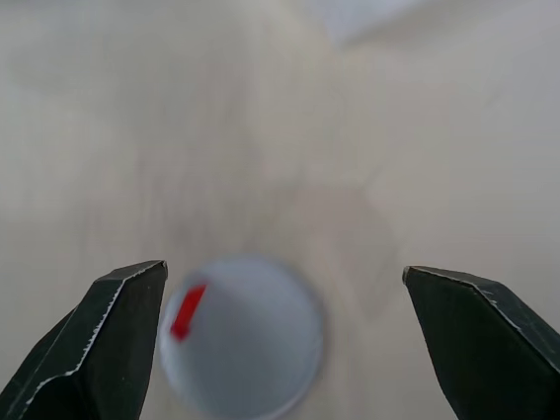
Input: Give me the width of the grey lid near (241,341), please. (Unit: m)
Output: 0.052 m
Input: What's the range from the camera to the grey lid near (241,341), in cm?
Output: That's 12.2 cm.
